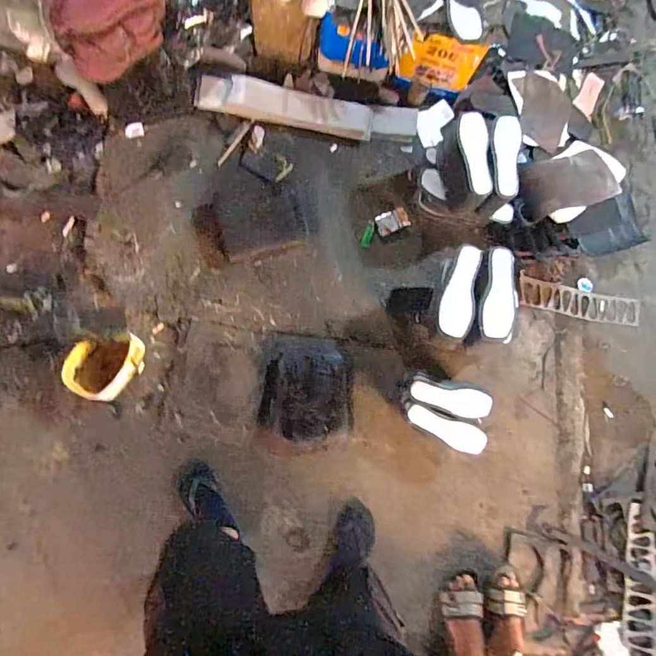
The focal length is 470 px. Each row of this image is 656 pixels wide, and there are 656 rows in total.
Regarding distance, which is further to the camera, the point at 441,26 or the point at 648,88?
the point at 648,88

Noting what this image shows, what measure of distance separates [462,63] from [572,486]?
1.299m

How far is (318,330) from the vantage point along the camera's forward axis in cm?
141.0

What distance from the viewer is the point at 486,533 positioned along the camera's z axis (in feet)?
4.424

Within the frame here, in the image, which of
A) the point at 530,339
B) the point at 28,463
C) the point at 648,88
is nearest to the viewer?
the point at 28,463

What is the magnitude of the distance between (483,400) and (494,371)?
0.745 feet

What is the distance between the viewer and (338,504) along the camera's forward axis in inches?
53.13

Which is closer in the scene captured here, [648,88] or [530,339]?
[530,339]

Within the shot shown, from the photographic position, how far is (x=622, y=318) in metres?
1.507

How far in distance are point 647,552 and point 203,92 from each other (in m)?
1.920

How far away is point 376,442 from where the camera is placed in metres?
1.375

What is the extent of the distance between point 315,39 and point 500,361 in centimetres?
111.8

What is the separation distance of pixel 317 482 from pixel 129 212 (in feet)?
3.203

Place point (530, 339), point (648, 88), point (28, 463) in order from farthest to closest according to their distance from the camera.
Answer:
1. point (648, 88)
2. point (530, 339)
3. point (28, 463)

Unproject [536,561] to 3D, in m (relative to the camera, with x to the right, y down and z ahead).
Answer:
(0.605, 0.677, 1.353)

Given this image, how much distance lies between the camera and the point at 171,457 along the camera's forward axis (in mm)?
1328

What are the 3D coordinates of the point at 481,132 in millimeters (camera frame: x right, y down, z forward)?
(393, -500, 1193)

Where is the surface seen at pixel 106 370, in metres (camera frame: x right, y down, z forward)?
(-0.589, 0.113, 1.242)

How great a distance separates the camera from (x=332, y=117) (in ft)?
4.741

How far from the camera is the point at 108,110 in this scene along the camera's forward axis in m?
1.418

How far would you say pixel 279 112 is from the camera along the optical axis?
143.7 cm

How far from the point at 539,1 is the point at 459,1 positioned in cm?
51.2

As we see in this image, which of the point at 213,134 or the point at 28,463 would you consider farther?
the point at 213,134
